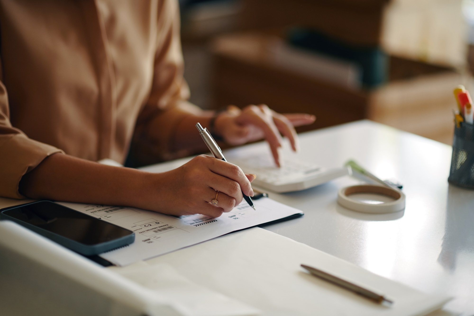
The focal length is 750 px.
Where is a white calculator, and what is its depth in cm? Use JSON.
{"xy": [287, 174], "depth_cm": 114.7}
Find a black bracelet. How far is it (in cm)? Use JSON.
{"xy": [213, 125], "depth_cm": 131.0}
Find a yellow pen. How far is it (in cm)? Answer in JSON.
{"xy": [457, 98], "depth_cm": 108.7}
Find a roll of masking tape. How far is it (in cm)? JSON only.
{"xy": [369, 206], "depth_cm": 102.7}
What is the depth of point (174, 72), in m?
1.444
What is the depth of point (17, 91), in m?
1.158
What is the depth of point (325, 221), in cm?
100.5
